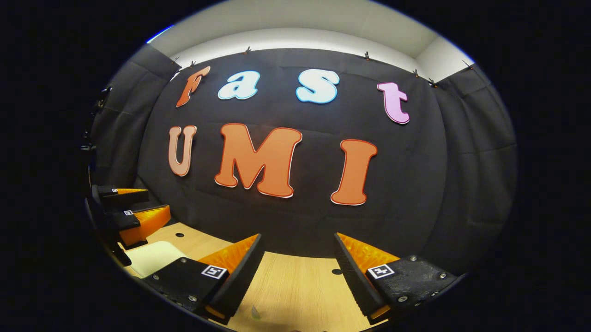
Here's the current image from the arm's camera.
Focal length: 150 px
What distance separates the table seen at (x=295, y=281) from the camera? approx. 426 millimetres
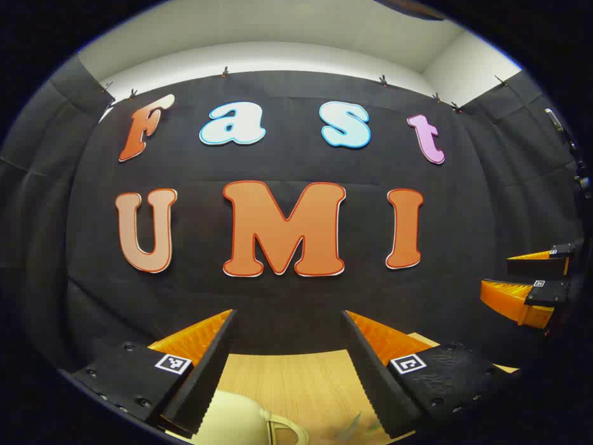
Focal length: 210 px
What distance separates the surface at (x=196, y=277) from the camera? approx. 547 millimetres
